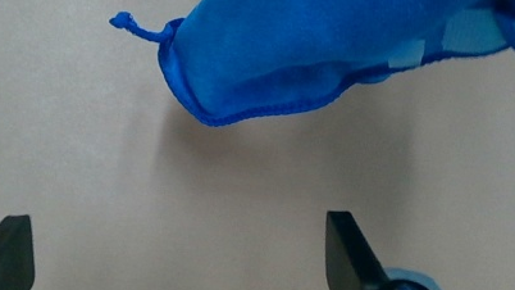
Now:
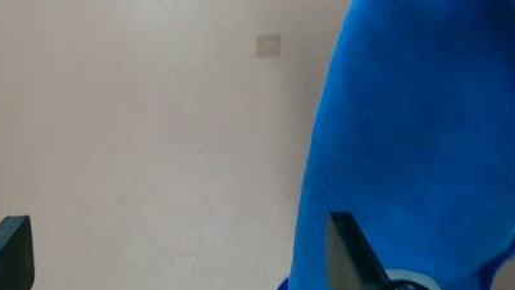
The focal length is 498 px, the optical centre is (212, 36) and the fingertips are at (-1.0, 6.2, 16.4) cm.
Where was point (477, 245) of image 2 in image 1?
[374, 39]
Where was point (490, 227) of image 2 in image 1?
[393, 30]
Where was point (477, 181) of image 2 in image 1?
out of view
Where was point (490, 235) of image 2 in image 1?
[387, 37]
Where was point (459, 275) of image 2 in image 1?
[340, 57]
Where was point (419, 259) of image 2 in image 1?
[321, 29]
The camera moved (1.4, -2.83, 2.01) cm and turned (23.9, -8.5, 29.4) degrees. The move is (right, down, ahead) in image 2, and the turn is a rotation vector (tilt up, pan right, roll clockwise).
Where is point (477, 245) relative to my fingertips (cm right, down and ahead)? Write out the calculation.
Match in image 1: (374, 39)
Lens distortion: small
Corrected for the turn = (374, 39) rotated by (-23.9, 8.5, -29.4) degrees = (504, 142)
Shift in y = 142 - 245 = -103 px
Pixels from centre = 142 - 36 = 106 px
Depth = (focal length * move down - pixels from centre * move ahead) / shift = (498 * (-2.83) - 106 * 2.01) / (-103) = (-1409.34 - 213.06) / (-103) = -1622.4 / (-103) = 15.8 cm
Right of the camera = (x - centre x) * depth / focal length = (477 - 212) * 15.8 / 498 = 8.4 cm
Down from the camera = (y - centre y) * depth / focal length = (245 - 36) * 15.8 / 498 = 6.6 cm
From the fingertips = (right, down, depth) - fingertips = (8.4, 6.6, 15.8) - (-1.0, 6.2, 16.4) = (9.4, 0.4, -0.6) cm
Between the fingers? no
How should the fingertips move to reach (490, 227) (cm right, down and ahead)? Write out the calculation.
Match in image 1: (393, 30)
Lens distortion: small
Corrected for the turn = (393, 30) rotated by (-23.9, 8.5, -29.4) degrees = (516, 123)
Shift in y = 123 - 227 = -104 px
Pixels from centre = 123 - 36 = 87 px
Depth = (focal length * move down - pixels from centre * move ahead) / shift = (498 * (-2.83) - 87 * 2.01) / (-104) = (-1409.34 - 174.87) / (-104) = -1584.21 / (-104) = 15.2 cm
Right of the camera = (x - centre x) * depth / focal length = (490 - 212) * 15.2 / 498 = 8.5 cm
Down from the camera = (y - centre y) * depth / focal length = (227 - 36) * 15.2 / 498 = 5.8 cm
From the fingertips = (right, down, depth) - fingertips = (8.5, 5.8, 15.2) - (-1.0, 6.2, 16.4) = (9.5, -0.4, -1.2) cm
Between the fingers? no
